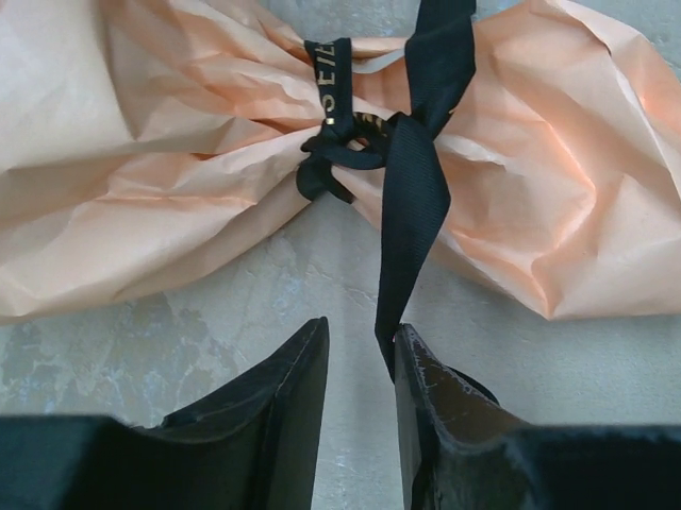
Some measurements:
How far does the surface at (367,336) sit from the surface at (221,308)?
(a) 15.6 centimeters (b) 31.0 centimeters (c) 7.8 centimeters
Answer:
(c) 7.8 centimeters
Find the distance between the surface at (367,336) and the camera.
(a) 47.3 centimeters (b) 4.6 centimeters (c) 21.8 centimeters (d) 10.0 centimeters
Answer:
(c) 21.8 centimeters
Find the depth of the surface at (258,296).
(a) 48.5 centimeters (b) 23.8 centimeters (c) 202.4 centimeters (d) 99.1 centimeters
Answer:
(b) 23.8 centimeters
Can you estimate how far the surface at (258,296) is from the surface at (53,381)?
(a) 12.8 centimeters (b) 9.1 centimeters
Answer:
(a) 12.8 centimeters
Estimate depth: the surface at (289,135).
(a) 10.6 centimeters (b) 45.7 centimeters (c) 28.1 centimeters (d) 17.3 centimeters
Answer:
(d) 17.3 centimeters
